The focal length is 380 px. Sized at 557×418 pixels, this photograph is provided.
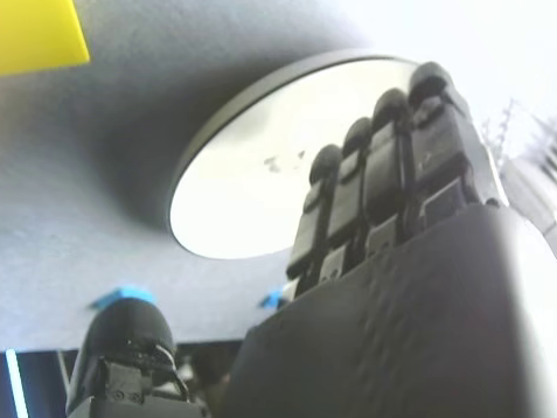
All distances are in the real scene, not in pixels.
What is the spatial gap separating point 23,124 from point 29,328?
0.208 meters

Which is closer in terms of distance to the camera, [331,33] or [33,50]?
[33,50]

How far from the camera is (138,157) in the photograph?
204mm

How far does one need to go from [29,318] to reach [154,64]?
0.227 m

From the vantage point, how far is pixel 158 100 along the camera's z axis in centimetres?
18.0

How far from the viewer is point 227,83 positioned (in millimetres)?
188

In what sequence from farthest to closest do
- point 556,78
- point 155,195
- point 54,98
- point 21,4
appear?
point 556,78 > point 155,195 > point 54,98 > point 21,4

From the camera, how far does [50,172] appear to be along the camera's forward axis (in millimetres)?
189

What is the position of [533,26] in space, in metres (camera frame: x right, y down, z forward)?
(0.184, -0.133, 0.259)

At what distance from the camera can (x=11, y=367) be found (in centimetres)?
54.1

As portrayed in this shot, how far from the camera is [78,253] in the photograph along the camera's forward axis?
9.97 inches

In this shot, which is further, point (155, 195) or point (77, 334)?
point (77, 334)

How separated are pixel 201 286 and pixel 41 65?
0.288m

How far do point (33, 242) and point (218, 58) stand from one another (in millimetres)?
145

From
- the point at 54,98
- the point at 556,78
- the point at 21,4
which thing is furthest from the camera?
the point at 556,78

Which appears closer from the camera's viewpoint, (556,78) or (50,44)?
(50,44)

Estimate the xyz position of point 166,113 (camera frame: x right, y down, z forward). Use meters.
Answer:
(-0.051, -0.044, 0.188)

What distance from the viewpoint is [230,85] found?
190 mm

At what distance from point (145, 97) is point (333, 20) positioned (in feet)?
0.306

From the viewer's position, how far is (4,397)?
51.2 centimetres

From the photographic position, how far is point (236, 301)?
488mm

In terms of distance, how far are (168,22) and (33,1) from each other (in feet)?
0.161

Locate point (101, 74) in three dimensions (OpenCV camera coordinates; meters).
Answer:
(-0.068, -0.052, 0.158)
